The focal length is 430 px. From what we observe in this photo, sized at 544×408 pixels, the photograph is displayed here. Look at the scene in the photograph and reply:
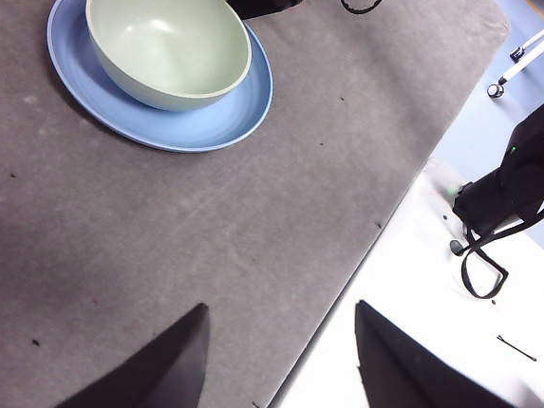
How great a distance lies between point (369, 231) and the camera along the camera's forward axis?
1.454ft

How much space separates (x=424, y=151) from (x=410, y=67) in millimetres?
140

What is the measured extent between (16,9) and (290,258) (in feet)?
1.05

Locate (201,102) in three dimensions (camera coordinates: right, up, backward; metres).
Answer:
(-0.061, 0.088, -0.377)

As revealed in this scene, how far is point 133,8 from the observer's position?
1.388 ft

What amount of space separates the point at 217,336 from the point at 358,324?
0.783ft

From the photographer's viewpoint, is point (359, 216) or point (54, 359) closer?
point (54, 359)

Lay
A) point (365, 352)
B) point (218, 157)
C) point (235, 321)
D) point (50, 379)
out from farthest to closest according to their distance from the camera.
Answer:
1. point (218, 157)
2. point (235, 321)
3. point (50, 379)
4. point (365, 352)

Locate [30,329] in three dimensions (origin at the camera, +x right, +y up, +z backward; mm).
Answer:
(-156, -82, -284)

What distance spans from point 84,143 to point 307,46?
0.30 meters

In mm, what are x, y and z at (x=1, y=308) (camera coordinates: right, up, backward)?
(-174, -68, -282)

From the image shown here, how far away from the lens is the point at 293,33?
52.6 centimetres

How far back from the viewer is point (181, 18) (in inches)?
17.35

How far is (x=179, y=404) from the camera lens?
0.10 metres

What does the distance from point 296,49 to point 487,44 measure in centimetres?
40.7

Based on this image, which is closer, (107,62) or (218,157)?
(107,62)

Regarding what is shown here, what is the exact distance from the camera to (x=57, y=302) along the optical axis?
29.7cm

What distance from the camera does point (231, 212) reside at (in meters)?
0.39

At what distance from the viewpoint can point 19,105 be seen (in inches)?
13.59

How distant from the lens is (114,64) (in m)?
0.34

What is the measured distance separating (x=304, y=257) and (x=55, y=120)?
0.781 ft

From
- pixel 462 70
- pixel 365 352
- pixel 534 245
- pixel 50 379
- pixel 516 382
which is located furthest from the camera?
pixel 462 70

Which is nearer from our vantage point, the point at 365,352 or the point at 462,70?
the point at 365,352
